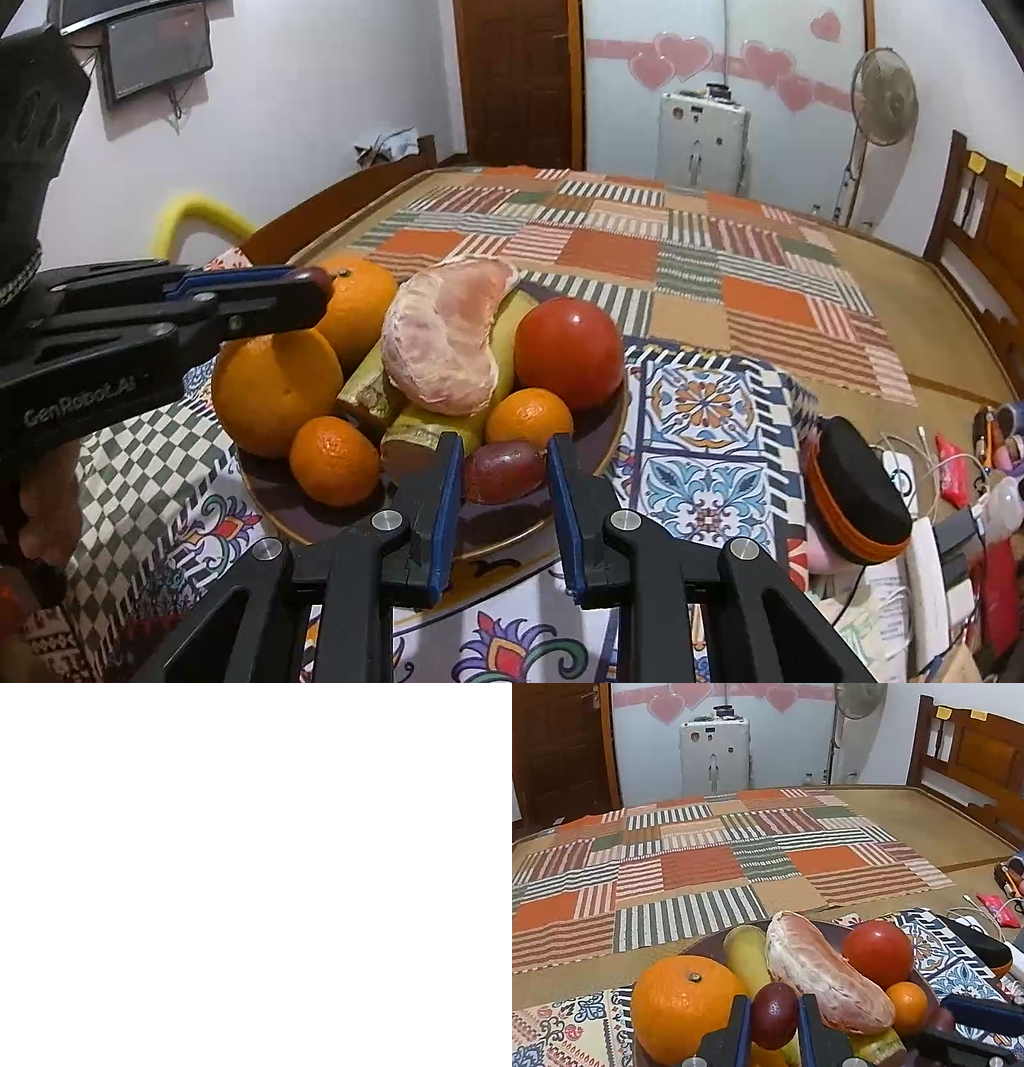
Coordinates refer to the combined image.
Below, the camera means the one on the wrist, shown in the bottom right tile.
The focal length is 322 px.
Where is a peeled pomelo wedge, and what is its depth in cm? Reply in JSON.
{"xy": [827, 979], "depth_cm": 15.2}
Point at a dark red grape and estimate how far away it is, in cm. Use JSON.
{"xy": [774, 1015], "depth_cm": 11.0}
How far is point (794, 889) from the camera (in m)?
0.675
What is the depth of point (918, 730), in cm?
130.1
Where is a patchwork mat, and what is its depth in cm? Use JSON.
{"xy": [698, 869], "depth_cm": 72.3}
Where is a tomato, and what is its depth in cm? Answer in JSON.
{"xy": [877, 952], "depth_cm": 19.3}
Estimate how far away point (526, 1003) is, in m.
0.401
